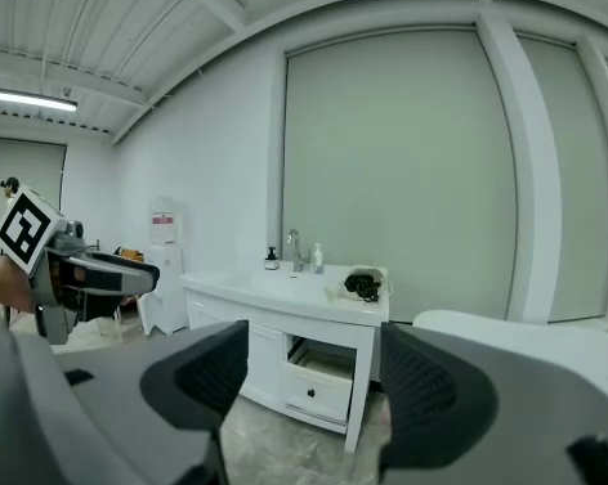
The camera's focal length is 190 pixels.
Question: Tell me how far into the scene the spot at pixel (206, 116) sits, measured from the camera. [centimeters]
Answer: 158.9

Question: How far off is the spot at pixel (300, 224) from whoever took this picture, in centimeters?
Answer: 141.8

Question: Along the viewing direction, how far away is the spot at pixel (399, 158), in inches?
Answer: 42.9

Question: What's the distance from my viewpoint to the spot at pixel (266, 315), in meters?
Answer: 0.781

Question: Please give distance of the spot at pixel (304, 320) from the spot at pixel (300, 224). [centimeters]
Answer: 83.0

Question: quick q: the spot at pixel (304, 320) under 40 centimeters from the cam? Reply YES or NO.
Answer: NO.

